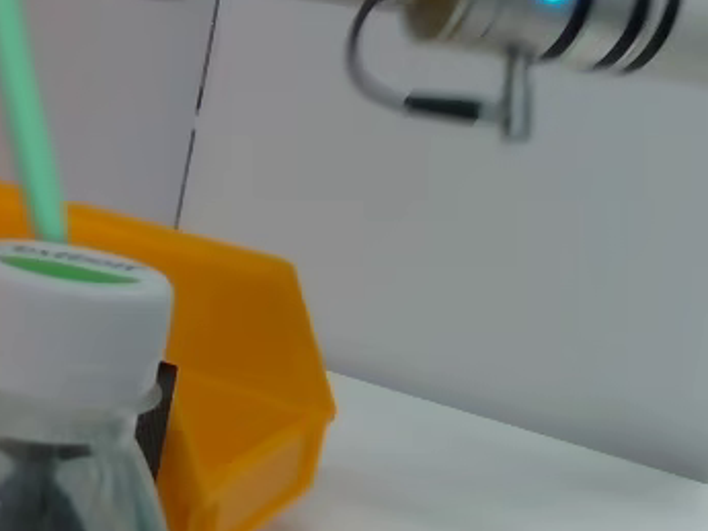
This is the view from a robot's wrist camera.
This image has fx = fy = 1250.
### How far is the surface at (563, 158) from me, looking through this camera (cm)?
80

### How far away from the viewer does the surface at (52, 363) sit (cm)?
18

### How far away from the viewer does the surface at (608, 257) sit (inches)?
32

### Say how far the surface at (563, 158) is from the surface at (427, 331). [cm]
15

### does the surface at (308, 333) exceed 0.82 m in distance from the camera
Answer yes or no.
No.

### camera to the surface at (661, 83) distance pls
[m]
0.78

